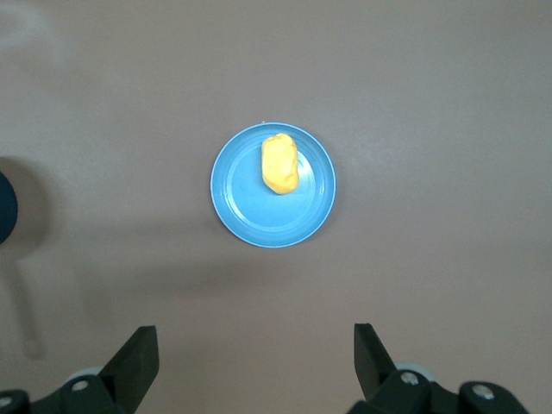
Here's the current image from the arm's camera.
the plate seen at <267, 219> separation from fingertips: 384 mm
